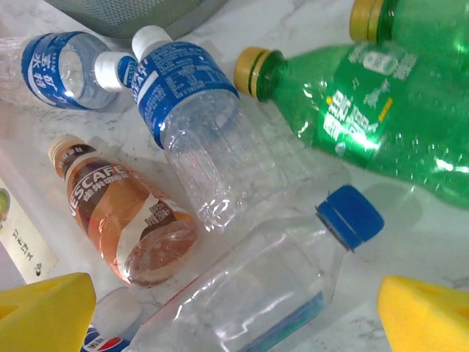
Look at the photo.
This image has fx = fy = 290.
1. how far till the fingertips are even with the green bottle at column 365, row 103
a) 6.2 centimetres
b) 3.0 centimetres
a) 6.2 centimetres
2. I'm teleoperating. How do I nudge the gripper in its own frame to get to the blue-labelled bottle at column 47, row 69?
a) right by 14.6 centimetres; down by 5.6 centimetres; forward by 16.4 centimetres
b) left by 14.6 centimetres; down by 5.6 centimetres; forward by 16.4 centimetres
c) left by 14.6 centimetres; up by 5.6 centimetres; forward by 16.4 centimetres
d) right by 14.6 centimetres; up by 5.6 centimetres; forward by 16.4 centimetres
c) left by 14.6 centimetres; up by 5.6 centimetres; forward by 16.4 centimetres
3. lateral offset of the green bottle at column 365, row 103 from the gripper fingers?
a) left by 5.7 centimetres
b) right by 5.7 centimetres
b) right by 5.7 centimetres
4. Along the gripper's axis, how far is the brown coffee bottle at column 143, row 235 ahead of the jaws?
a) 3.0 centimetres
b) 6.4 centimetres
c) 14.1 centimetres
b) 6.4 centimetres
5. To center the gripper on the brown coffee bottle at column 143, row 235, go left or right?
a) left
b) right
a) left
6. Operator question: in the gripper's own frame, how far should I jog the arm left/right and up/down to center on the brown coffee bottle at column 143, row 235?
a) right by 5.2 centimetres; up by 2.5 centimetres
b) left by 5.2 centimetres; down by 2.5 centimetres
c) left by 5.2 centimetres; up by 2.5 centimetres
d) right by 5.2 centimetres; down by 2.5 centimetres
b) left by 5.2 centimetres; down by 2.5 centimetres
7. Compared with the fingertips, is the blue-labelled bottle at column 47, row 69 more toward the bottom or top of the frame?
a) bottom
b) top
b) top
